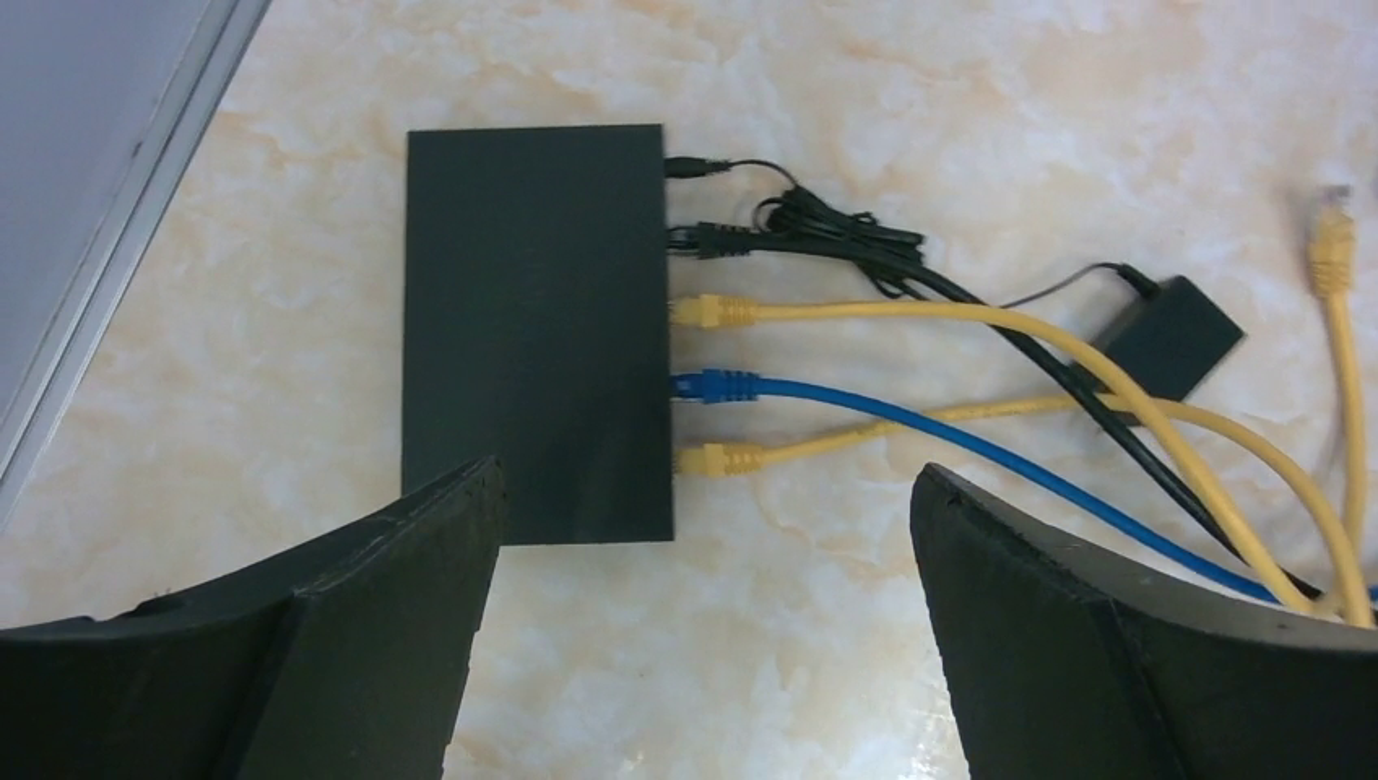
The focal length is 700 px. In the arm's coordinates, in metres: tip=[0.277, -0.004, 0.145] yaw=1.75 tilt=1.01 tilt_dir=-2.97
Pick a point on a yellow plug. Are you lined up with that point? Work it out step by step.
Yellow plug: at (733, 459)
Where the gripper would land if it went straight down: (693, 486)
Offset right in the image ≈ 0.015 m
Offset up in the image ≈ 0.010 m
Image right, in the arm's axes = (cos(yaw), sin(yaw)) = (cos(1.75), sin(1.75)) = (-0.178, 0.984)
Image up, in the arm's axes = (-sin(yaw), cos(yaw)) = (-0.984, -0.178)
Move = offset right × image right + offset up × image up = 0.015 × (-0.178, 0.984) + 0.010 × (-0.984, -0.178) = (-0.013, 0.013) m
Goal = tip + move = (0.277, -0.004) + (-0.013, 0.013) = (0.264, 0.009) m
Length of the move = √((-0.013)² + 0.013²) = 0.018 m
Lined up (within 0.02 m)? 0.018 < 0.02, so yes
